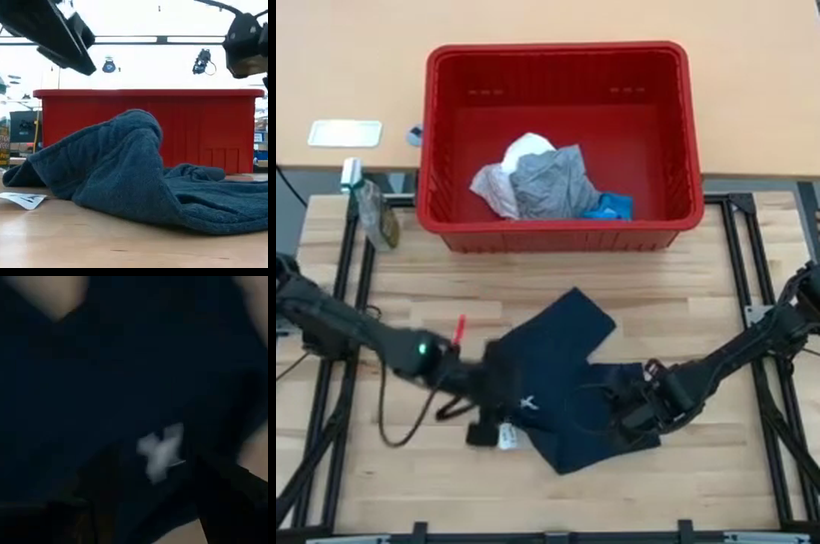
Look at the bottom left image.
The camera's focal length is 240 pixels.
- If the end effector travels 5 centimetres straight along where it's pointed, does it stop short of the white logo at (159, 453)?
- yep
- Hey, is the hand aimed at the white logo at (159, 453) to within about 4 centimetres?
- nope
